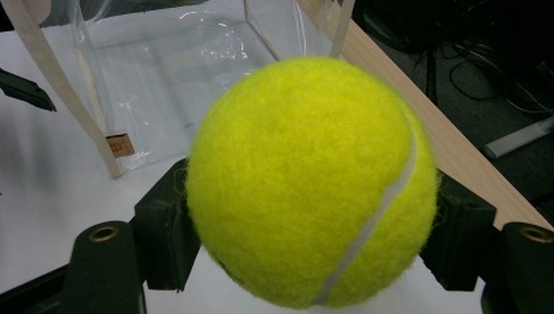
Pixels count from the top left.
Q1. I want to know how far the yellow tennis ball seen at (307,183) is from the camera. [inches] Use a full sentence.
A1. Measured from the camera, the yellow tennis ball seen at (307,183) is 2.0 inches away.

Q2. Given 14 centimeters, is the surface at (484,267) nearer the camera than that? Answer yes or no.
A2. yes

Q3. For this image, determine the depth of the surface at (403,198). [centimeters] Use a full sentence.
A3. The surface at (403,198) sits 5.5 centimeters from the camera.

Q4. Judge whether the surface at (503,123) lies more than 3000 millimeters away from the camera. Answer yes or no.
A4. no

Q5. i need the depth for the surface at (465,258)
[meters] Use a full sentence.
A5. From the lens, the surface at (465,258) is about 0.071 meters away.

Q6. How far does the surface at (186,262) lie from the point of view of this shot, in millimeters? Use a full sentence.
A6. Looking through the camera, the surface at (186,262) is about 76 millimeters away.

